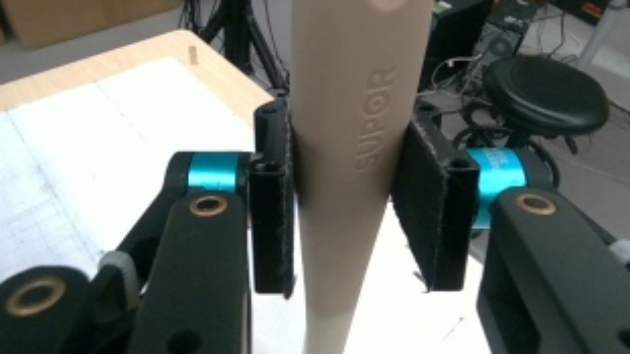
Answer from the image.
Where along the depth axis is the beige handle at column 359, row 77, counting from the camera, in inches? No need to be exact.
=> 3 in
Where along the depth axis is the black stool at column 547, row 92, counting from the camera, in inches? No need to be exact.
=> 44 in
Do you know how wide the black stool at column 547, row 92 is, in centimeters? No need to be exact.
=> 29 cm
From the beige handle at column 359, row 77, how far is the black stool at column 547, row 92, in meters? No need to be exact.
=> 1.21 m
